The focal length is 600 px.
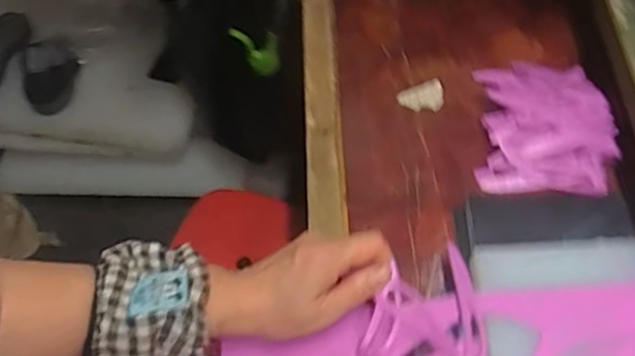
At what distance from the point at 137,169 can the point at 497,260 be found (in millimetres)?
1137

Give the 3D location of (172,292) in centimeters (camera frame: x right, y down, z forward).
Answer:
(-9.2, 7.3, 38.2)

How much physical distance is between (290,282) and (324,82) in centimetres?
22.6

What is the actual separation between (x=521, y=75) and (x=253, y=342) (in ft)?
1.15

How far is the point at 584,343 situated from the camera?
42.4 cm

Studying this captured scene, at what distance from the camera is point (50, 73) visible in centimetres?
140.3

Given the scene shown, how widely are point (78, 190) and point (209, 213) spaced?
533 millimetres

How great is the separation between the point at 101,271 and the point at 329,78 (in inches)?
10.95

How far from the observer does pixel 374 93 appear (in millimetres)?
588

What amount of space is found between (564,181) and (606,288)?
0.356 ft

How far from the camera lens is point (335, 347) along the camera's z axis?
17.16 inches

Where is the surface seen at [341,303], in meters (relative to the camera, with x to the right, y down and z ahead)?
(0.017, 0.086, 0.410)

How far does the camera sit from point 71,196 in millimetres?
1468

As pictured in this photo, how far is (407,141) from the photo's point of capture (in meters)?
0.56

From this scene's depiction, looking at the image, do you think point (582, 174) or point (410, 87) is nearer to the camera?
point (582, 174)

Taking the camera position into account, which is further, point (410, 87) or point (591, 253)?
point (410, 87)

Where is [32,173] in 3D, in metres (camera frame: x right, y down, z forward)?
(-0.684, -0.011, 1.444)

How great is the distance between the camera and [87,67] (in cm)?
141.9

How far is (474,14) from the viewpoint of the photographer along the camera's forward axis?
619mm

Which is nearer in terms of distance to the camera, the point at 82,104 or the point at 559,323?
the point at 559,323

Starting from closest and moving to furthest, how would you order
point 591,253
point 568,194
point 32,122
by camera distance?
point 591,253 → point 568,194 → point 32,122

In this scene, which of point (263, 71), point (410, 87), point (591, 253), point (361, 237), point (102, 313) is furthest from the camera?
point (263, 71)

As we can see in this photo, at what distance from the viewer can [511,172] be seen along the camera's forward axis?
52.2cm
